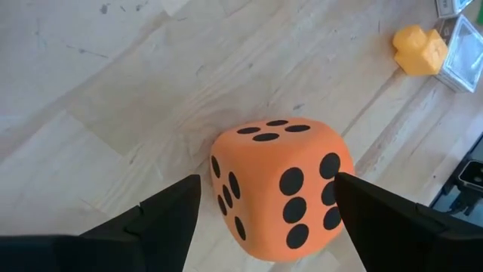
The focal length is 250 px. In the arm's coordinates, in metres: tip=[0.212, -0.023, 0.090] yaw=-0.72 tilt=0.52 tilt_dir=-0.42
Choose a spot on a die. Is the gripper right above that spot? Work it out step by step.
Die: at (279, 188)
Spot straight below the gripper: (220, 154)
Gap right in the image ≈ 0.017 m
Gap up in the image ≈ -0.012 m
Image right, in the arm's axes = (cos(yaw), sin(yaw)) = (cos(-0.72), sin(-0.72)) = (0.752, -0.659)
Image up, in the arm's axes = (-sin(yaw), cos(yaw)) = (0.659, 0.752)
Move = gap right * image right + gap up * image up = 0.017 * (0.752, -0.659) + (-0.012) * (0.659, 0.752) = (0.005, -0.020) m
New position = tip + move = (0.212, -0.023) + (0.005, -0.020) = (0.217, -0.043) m
Length of the move = sqrt(0.005^2 + (-0.020)^2) = 0.021 m
Lined up (within 0.02 m)? 0.021 >= 0.02, so no
